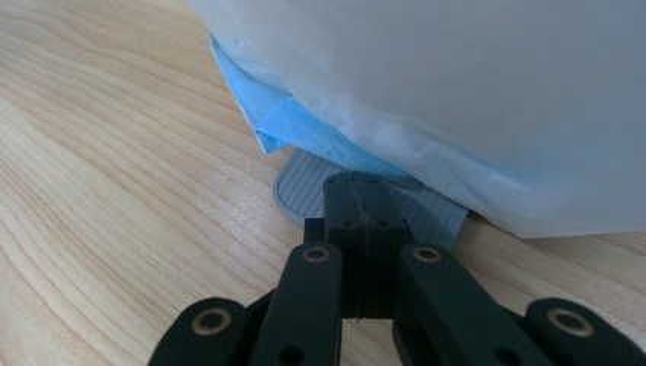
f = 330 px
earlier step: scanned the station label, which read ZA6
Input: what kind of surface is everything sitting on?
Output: a light wood-grain surface
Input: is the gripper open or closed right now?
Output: it looks closed, with the two fingertips pressed together.
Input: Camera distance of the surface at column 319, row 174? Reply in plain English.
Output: Depth: 12.8 cm.
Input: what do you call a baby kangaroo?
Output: a joey
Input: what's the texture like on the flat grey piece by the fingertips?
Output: it has thin parallel ridges running across it.
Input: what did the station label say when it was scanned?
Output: ZA6
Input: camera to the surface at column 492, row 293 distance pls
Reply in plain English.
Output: I'd estimate 10.6 cm.
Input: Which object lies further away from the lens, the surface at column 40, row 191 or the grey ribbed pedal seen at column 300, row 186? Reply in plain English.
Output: The surface at column 40, row 191, it's more distant.
